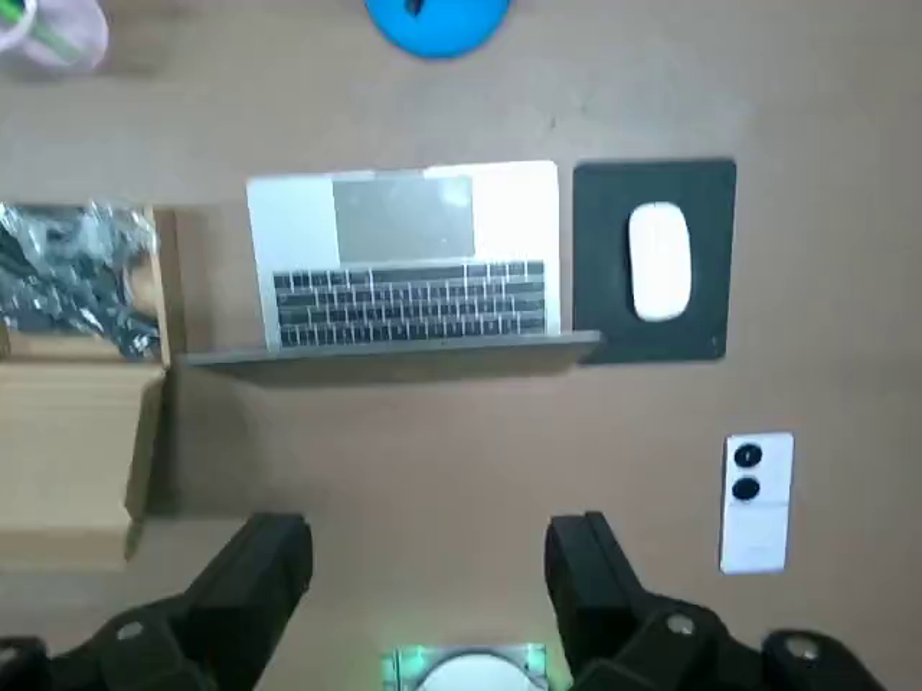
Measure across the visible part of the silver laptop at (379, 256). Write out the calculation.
Physical size: about 30.4 cm
Edge pixels: (257, 263), (558, 247)
Size in the image = sqrt((558 - 257)^2 + (263 - 247)^2) = 301 px
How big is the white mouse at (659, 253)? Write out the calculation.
Physical size: about 11.6 cm
Edge pixels: (656, 203), (664, 320)
Size in the image = sqrt((664 - 656)^2 + (320 - 203)^2) = 117 px
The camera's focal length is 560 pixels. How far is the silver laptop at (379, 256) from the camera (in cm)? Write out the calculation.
Depth = focal length * physical size / size in the image = 560 * 30.4 / 301 = 56.6 cm
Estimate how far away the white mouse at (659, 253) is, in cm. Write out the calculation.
Depth = focal length * physical size / size in the image = 560 * 11.6 / 117 = 55.5 cm
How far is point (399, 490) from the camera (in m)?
0.618
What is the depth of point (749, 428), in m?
0.608
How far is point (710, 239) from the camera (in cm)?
56.5
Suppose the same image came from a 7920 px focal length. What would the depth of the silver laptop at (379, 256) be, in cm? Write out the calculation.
Depth = focal length * physical size / size in the image = 7920 * 30.4 / 301 = 799.9 cm
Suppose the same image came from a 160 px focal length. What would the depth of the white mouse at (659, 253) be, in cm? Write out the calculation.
Depth = focal length * physical size / size in the image = 160 * 11.6 / 117 = 15.9 cm
